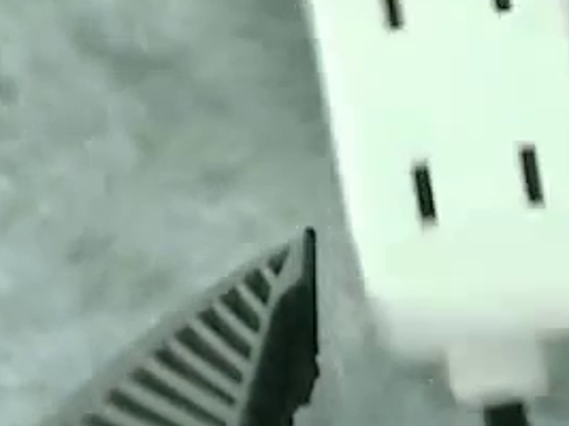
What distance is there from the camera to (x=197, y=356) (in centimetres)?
10.4

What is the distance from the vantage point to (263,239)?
0.135 m

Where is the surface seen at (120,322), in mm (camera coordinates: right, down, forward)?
(-23, 15, 146)

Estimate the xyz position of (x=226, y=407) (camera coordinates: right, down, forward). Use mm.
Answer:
(-5, 18, 97)

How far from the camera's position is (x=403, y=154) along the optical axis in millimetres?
111

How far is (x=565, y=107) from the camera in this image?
0.108 metres

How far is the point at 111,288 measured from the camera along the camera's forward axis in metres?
0.143

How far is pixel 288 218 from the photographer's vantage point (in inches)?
5.26

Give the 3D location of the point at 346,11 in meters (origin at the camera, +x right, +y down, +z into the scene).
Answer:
(0.007, -0.023, 0.107)

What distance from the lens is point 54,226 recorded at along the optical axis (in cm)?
14.0

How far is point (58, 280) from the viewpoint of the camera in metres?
0.144

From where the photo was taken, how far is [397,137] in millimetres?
111
